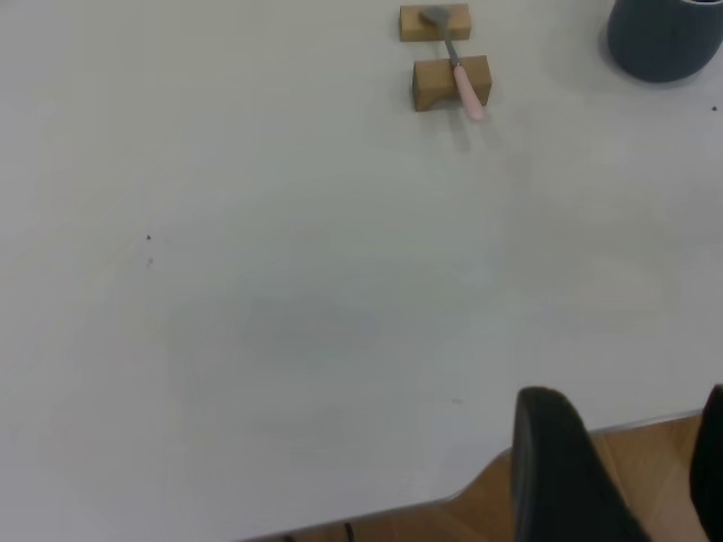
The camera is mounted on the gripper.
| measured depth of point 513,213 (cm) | 54.7 |
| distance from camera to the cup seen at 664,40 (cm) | 56.3 |
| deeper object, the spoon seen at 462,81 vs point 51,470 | spoon seen at 462,81 |
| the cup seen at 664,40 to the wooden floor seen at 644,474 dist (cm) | 93.0 |
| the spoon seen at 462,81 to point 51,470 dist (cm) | 41.4 |
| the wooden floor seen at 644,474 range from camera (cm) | 126.6 |
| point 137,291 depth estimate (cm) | 51.8 |
